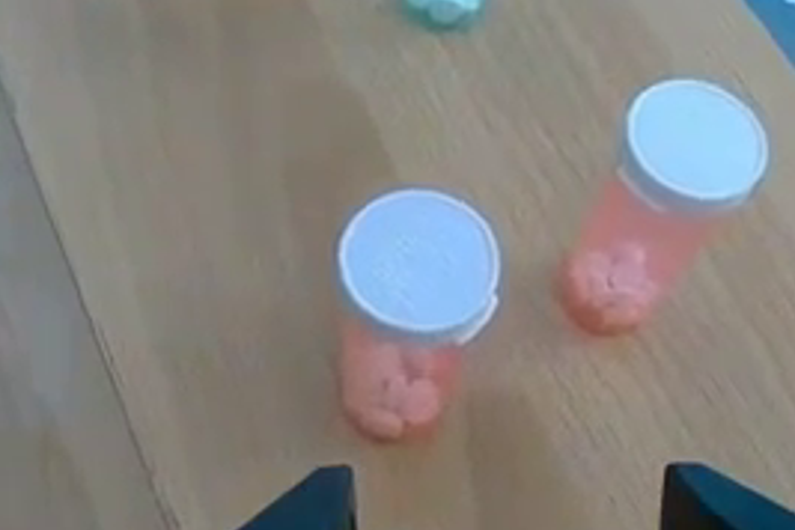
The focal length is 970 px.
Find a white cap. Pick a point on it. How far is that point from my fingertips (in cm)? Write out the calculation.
Where the fingertips would meet: pixel (527, 502), depth ≈ 10.9 cm
White cap: pixel (418, 257), depth ≈ 15.6 cm
Ahead = object depth - fingertip depth = 15.6 - 10.9 = 4.7 cm
Right of the fingertips ≈ -1.3 cm
Down from the fingertips ≈ -3.2 cm
Straight-line distance = sqrt(ahead^2 + right^2 + down^2) = sqrt(4.7^2 + (-1.3)^2 + (-3.2)^2) = 5.8 cm
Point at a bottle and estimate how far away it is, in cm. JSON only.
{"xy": [695, 156], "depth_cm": 17.1}
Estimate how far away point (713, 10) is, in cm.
27.0
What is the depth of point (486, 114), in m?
0.246
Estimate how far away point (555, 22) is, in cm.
26.2
